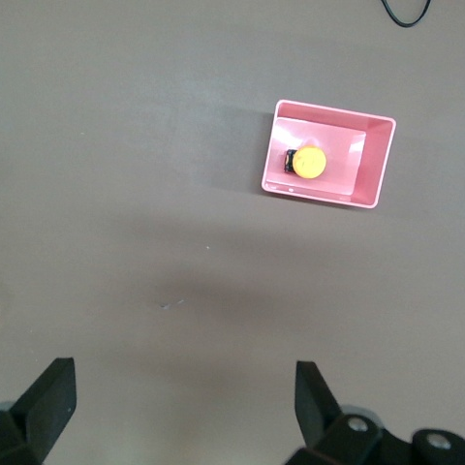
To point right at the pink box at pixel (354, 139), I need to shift 207 millimeters to the right and 147 millimeters up.
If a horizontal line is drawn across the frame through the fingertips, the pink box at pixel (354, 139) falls above it.
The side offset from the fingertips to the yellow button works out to 126 millimeters to the right.
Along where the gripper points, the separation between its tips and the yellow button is 291 millimeters.
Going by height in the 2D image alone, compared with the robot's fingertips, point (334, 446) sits lower.
